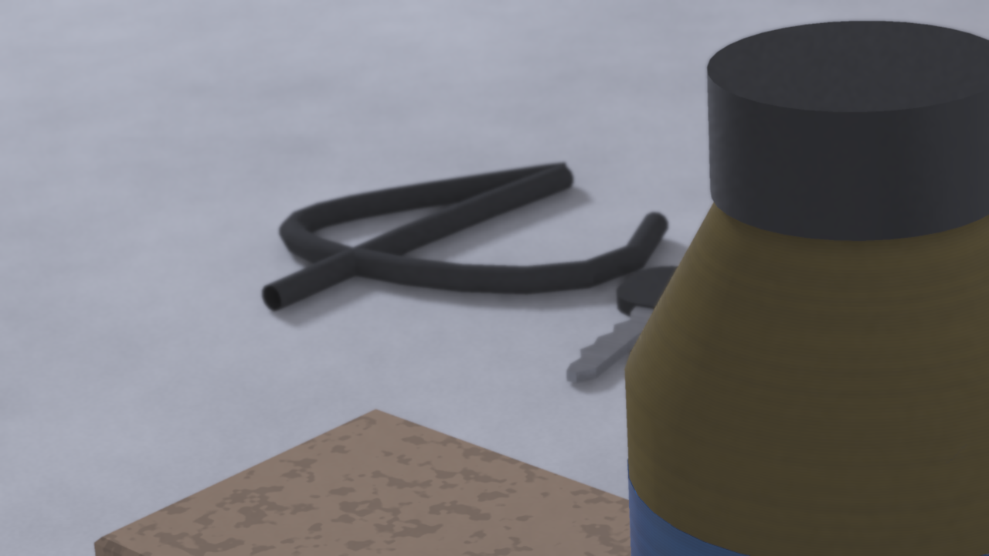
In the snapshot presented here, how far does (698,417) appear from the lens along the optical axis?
0.885ft

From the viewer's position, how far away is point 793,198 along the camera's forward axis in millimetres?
264

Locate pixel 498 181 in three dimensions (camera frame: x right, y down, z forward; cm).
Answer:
(0.1, -1.9, 55.1)

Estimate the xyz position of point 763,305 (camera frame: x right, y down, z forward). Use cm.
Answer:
(2.6, 0.3, 26.7)

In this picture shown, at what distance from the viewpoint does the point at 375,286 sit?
1.680 ft

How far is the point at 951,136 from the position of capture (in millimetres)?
261

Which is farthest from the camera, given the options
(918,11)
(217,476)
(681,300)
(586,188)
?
(918,11)

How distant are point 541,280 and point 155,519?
0.520ft

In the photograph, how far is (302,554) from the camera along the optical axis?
344 mm

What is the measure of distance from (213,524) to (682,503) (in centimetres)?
9.7

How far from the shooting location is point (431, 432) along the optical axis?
0.38 m

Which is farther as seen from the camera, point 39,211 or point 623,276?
point 39,211

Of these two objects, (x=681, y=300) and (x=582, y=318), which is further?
(x=582, y=318)

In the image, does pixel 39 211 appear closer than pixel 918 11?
Yes

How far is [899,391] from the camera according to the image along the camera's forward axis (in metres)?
0.26

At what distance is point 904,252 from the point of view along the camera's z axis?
0.866ft

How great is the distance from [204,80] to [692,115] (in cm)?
11.9

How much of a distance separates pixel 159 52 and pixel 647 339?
0.40 m

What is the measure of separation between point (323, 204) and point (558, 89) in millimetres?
94

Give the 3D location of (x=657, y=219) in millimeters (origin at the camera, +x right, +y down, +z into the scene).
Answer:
(31, -11, 523)

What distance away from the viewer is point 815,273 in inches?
10.42

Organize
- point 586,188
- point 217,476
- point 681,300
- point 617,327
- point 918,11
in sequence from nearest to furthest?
point 681,300 < point 217,476 < point 617,327 < point 586,188 < point 918,11

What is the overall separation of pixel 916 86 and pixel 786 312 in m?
0.03
